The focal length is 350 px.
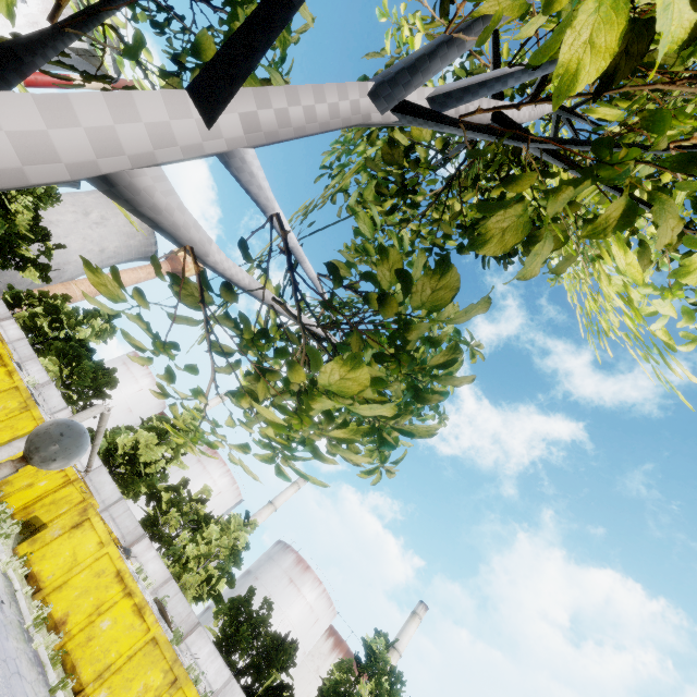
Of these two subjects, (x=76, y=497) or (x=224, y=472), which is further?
(x=224, y=472)

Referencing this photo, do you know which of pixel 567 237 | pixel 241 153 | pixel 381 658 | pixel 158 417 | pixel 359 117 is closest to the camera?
pixel 241 153

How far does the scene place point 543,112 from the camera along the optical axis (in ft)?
9.56

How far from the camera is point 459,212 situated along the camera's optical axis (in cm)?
351

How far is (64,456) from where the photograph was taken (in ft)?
6.95

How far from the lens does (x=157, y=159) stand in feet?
3.47

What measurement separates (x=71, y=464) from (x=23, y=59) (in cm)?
210

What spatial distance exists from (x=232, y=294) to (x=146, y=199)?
2.42 feet

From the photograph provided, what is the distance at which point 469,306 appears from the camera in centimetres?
170

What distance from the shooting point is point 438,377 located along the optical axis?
6.43ft

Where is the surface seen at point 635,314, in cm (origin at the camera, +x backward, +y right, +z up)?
(-162, 134, 16)

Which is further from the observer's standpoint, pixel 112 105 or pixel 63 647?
pixel 63 647

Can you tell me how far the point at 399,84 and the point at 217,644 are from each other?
95.3ft

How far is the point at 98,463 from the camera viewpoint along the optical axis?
22.8 metres

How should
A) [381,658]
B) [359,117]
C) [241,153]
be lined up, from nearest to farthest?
[241,153]
[359,117]
[381,658]

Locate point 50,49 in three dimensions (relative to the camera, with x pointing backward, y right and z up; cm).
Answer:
(-116, -99, 99)

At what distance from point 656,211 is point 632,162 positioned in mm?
218

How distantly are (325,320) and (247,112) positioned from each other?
281cm

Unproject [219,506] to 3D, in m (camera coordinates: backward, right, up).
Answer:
(-53.66, -19.87, -24.40)

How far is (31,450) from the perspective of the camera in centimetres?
206

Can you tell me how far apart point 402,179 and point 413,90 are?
5.54ft

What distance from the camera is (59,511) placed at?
17.0 m

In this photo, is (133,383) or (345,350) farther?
(133,383)
